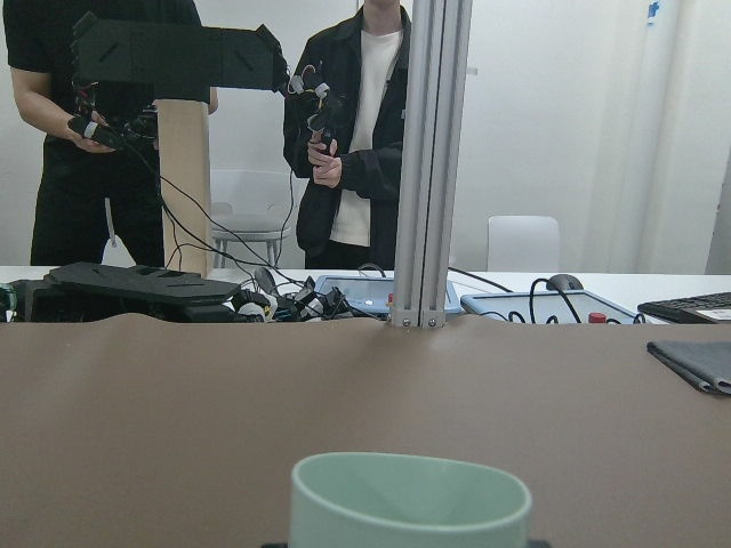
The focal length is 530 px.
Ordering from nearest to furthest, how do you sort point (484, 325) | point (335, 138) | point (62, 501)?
point (62, 501)
point (484, 325)
point (335, 138)

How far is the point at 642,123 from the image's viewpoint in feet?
7.61

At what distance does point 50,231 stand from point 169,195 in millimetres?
665

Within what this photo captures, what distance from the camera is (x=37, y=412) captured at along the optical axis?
17.09 inches

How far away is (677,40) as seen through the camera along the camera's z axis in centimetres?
220.2

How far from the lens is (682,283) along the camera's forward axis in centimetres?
137.9

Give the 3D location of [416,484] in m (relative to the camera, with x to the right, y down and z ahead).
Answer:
(0.018, 0.075, 0.193)

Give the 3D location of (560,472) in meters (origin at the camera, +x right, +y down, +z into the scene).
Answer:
(0.142, 0.143, 0.389)

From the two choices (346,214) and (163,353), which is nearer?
(163,353)

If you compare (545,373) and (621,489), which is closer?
(621,489)

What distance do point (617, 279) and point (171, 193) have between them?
1120 mm

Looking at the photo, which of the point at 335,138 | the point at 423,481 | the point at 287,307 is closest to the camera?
the point at 423,481

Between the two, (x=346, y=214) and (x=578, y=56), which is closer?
(x=346, y=214)

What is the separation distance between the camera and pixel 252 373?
52.3 centimetres

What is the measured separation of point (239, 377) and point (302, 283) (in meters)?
0.52

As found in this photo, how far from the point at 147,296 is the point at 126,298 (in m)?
0.03

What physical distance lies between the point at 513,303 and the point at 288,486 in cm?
77.5

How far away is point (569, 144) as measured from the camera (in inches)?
102.60

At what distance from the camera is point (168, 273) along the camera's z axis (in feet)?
2.56

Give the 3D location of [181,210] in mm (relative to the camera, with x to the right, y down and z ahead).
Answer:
(-414, -149, 1189)

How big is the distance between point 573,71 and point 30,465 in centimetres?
270.6

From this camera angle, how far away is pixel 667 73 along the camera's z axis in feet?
7.41

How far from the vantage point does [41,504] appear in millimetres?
329
